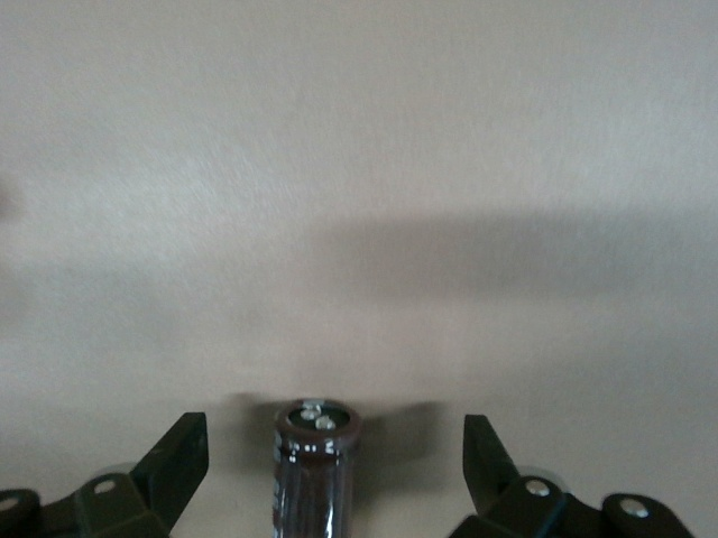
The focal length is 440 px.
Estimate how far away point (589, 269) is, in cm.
15.5
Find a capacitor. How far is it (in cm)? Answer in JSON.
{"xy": [315, 430], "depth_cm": 14.3}
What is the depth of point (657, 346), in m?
0.157
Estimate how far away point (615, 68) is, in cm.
14.7
